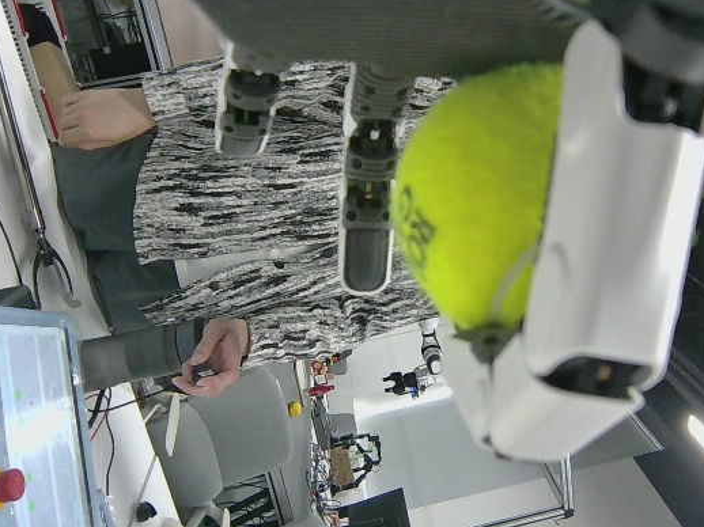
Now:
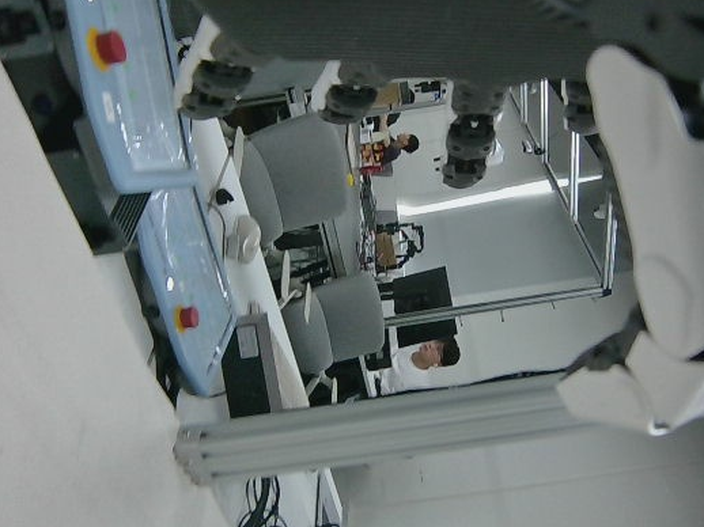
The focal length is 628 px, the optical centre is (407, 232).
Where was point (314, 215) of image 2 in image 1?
[256, 468]
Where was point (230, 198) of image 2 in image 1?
[152, 513]
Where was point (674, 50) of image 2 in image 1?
on the gripper
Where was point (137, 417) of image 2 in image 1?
out of view
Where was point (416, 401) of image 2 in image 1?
out of view
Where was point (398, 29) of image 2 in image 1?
on the gripper
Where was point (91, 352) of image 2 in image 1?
out of view
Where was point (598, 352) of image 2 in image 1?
on the gripper
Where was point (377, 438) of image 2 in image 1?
out of view
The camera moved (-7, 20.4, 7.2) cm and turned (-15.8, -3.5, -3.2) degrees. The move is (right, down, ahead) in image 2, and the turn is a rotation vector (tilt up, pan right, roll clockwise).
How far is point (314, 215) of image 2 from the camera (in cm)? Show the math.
Match in image 1: (256, 468)
Lens distortion: small
Without the rotation = (256, 468) rotated by (15.8, 3.5, 3.2) degrees = (297, 276)
Parallax in y = 276 - 215 = 61 px
Pixels from centre = 276 - 232 = 44 px
Depth = (focal length * move down - pixels from centre * move ahead) / parallax = (628 * 20.4 - 44 * 7.2) / 61 = (12811.2 - 316.8) / 61 = 12494.4 / 61 = 204.8 cm
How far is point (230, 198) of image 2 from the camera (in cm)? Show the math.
Match in image 1: (152, 513)
Lens distortion: small
Without the rotation = (152, 513) rotated by (15.8, 3.5, 3.2) degrees = (204, 308)
Parallax in y = 308 - 198 = 110 px
Pixels from centre = 308 - 232 = 76 px
Depth = (focal length * move down - pixels from centre * move ahead) / parallax = (628 * 20.4 - 76 * 7.2) / 110 = (12811.2 - 547.2) / 110 = 12264 / 110 = 111.5 cm
